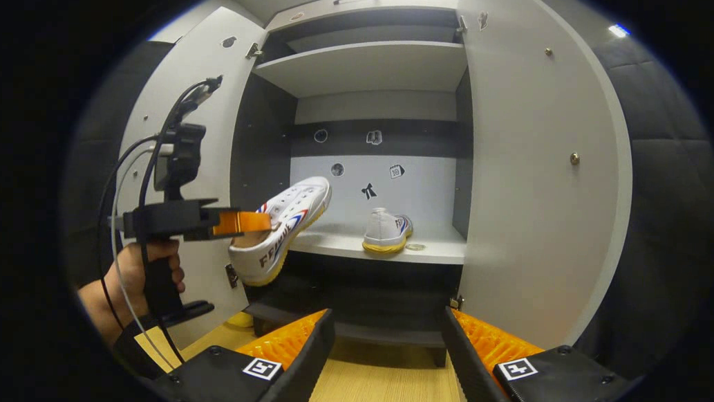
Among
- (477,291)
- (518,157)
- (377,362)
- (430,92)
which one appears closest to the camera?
(518,157)

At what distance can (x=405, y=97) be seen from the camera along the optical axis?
563 millimetres

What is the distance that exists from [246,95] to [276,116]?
142 mm

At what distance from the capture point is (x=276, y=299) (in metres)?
0.47

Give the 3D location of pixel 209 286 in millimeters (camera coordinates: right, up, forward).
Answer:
(-302, -175, 330)

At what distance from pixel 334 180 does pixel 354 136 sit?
15.4cm

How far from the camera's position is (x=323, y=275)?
2.071 feet

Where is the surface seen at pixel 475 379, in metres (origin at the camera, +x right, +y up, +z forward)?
(0.047, -0.086, 0.052)

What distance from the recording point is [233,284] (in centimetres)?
39.4

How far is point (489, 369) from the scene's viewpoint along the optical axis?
0.176 feet

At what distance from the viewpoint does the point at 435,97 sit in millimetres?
541

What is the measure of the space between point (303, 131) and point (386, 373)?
761 mm

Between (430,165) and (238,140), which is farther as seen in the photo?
(430,165)

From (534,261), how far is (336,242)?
0.33 meters

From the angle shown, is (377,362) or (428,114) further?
(428,114)

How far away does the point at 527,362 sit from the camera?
0.143 feet

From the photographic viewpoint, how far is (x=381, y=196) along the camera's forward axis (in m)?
0.60

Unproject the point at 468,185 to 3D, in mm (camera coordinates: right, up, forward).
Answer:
(220, 40, 396)

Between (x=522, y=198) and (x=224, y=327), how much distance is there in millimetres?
732

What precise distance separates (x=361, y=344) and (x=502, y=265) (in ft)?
1.46

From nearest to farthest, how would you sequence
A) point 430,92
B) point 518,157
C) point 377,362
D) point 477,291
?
point 518,157, point 477,291, point 377,362, point 430,92

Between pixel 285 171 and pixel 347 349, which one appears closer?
pixel 347 349

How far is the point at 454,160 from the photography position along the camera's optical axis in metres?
0.55
